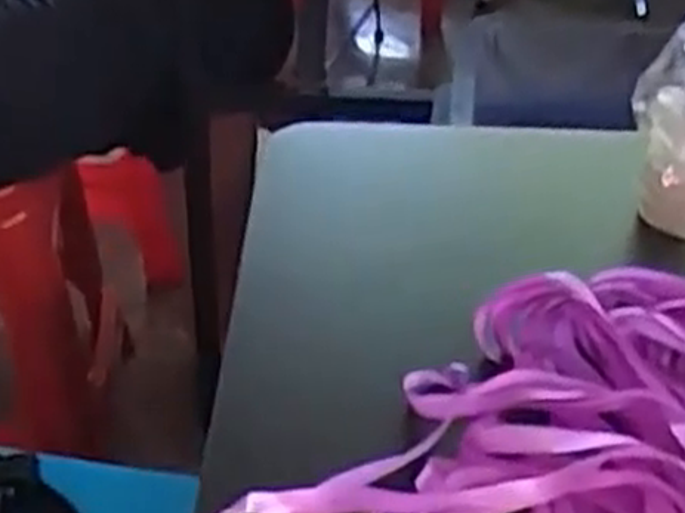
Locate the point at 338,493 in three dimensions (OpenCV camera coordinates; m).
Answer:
(-0.001, 0.090, 0.449)

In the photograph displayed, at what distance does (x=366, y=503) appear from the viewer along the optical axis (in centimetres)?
44.6

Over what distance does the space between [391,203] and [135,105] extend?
2.259 ft

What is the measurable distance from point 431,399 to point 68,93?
3.149 feet

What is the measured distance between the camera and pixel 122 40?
1.263 m

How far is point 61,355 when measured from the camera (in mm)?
1808

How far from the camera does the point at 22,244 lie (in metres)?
1.290

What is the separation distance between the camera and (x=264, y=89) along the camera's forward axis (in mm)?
1327

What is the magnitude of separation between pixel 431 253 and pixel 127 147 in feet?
2.421

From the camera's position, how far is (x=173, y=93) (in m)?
1.340

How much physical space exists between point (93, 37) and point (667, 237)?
2.698ft

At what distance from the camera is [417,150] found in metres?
0.715

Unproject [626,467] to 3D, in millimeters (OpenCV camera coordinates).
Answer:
(105, 78, 425)

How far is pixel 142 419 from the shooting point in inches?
72.57

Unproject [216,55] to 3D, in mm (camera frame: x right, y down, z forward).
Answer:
(-138, -224, 1295)

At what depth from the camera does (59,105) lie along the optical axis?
4.476ft
